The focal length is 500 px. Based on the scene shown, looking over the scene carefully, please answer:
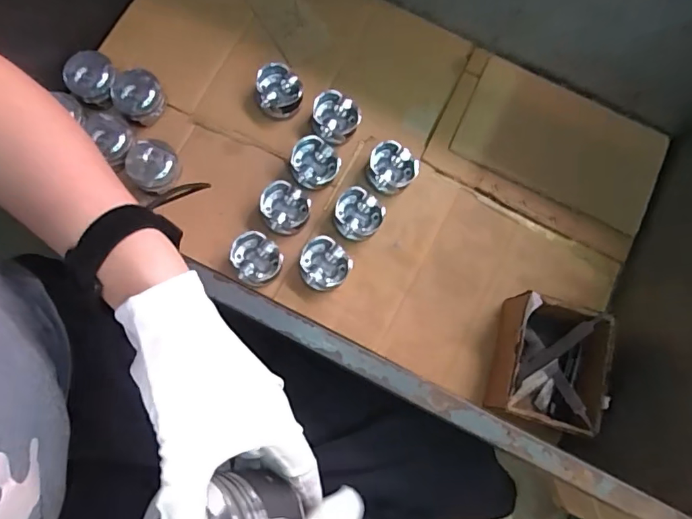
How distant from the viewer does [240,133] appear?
90.7 cm

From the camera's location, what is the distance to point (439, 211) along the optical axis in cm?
91.0

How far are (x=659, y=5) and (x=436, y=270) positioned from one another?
1.686ft

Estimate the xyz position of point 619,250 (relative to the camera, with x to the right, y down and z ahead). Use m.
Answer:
(0.488, -0.016, 0.912)

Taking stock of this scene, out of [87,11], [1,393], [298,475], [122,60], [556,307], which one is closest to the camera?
[1,393]

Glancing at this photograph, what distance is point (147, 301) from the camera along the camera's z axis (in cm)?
24.7

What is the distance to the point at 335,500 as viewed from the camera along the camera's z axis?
261 mm

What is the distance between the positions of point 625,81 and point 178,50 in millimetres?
811

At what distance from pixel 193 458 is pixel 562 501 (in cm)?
93.5

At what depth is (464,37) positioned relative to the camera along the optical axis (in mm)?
984

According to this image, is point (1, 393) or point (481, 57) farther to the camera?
point (481, 57)

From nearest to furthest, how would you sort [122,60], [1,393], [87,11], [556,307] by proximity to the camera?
[1,393] < [556,307] < [122,60] < [87,11]

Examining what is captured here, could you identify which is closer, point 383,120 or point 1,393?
point 1,393

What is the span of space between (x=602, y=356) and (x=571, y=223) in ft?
0.878

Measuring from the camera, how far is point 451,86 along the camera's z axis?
0.963 m

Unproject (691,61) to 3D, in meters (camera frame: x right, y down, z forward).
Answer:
(0.555, -0.318, 0.826)

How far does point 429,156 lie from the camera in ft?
3.082

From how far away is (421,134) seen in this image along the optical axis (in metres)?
0.941

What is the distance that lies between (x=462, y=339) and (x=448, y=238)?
0.179 metres

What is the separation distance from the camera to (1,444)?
0.786ft

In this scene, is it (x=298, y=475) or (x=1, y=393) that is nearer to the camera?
(x=1, y=393)

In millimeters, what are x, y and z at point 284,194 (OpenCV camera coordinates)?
(-107, -113, 858)

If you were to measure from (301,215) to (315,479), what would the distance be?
0.619 metres
